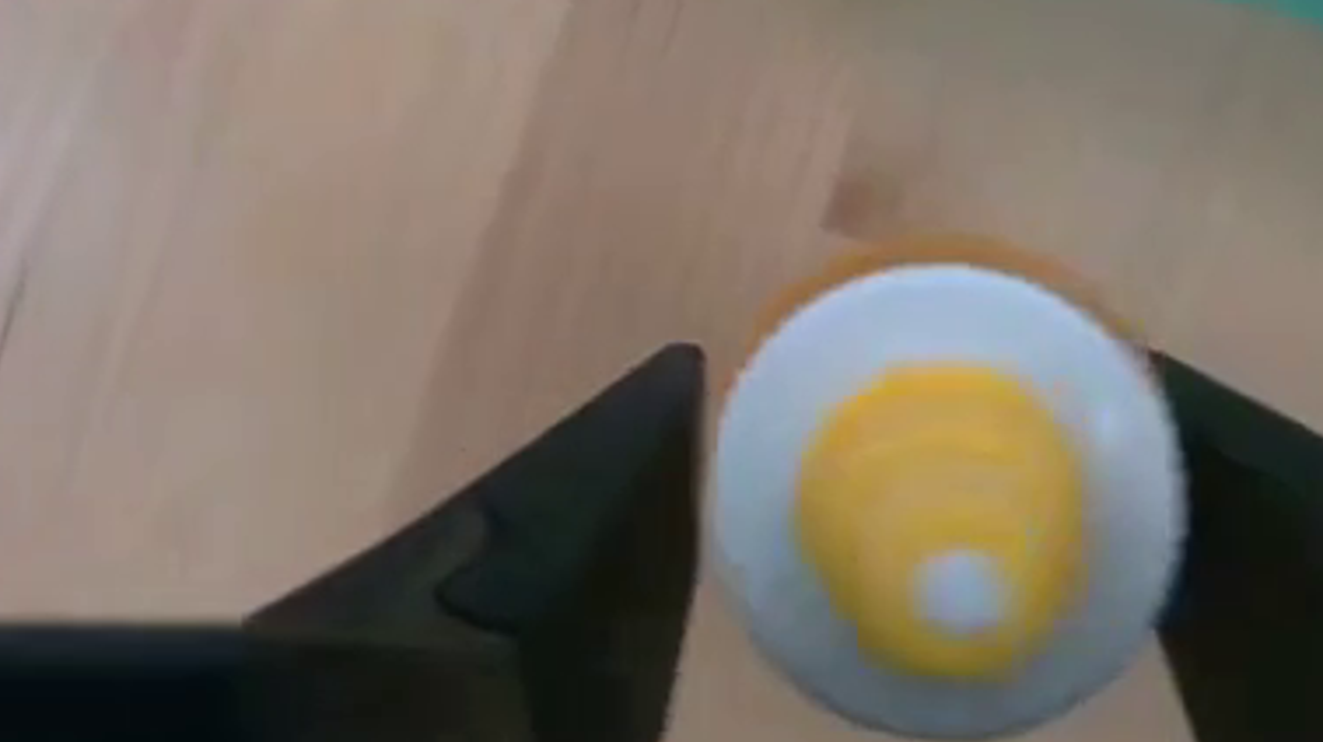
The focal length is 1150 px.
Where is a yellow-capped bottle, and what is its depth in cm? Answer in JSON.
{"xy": [946, 456], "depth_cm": 6.1}
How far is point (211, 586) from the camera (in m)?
0.16
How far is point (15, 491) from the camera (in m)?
0.17
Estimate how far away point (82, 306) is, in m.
0.17
